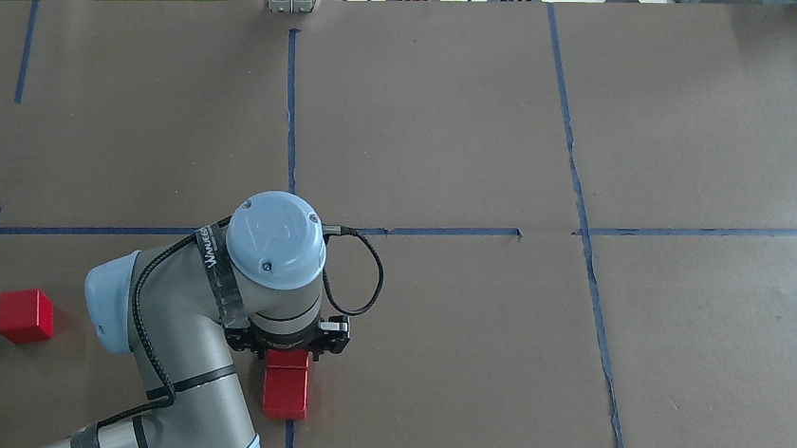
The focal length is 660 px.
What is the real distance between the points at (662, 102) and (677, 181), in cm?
13.5
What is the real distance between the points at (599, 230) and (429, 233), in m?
0.230
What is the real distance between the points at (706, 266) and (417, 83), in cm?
47.4
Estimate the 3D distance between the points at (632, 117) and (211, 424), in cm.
80.6
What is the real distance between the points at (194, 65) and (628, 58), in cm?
65.4
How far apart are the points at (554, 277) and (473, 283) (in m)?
0.110
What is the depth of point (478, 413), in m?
0.816
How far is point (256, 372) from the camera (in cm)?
82.2
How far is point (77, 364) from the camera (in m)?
0.829
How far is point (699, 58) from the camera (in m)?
1.010
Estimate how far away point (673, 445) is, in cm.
79.8
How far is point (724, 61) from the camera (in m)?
1.004
